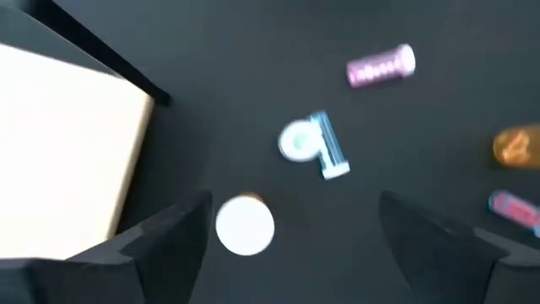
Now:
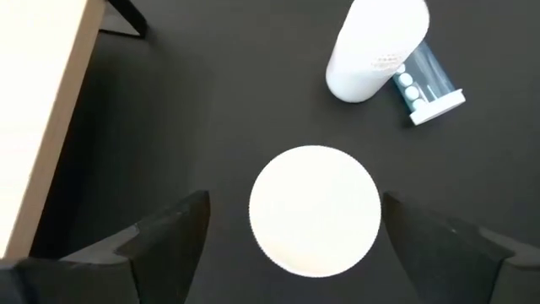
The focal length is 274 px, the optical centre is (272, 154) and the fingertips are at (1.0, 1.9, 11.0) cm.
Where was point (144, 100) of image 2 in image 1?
[170, 146]
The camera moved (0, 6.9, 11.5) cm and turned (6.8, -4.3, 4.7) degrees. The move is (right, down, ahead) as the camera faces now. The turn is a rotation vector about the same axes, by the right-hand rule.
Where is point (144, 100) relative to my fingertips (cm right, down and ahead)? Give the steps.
Same point in image 1: (170, 146)
Lens distortion: small
Without the rotation = (170, 146) rotated by (-6.8, 4.3, -4.7) degrees = (193, 186)
Parallax in y = 186 - 100 = 86 px
Pixels from centre = 186 - 154 = 32 px
Depth = (focal length × move down - pixels from centre × move ahead) / parallax = (274 × 6.9 - 32 × 11.5) / 86 = (1890.6 - 368) / 86 = 1522.6 / 86 = 17.7 cm
Right of the camera = (x - centre x) × depth / focal length = (144 - 272) × 17.7 / 274 = -8.3 cm
Down from the camera = (y - centre y) × depth / focal length = (100 - 154) × 17.7 / 274 = -3.5 cm
Offset = (right, down, depth) - fingertips = (-8.3, -3.5, 17.7) - (1.0, 1.9, 11.0) = (-9.3, -5.4, 6.7) cm
Between the fingers? no
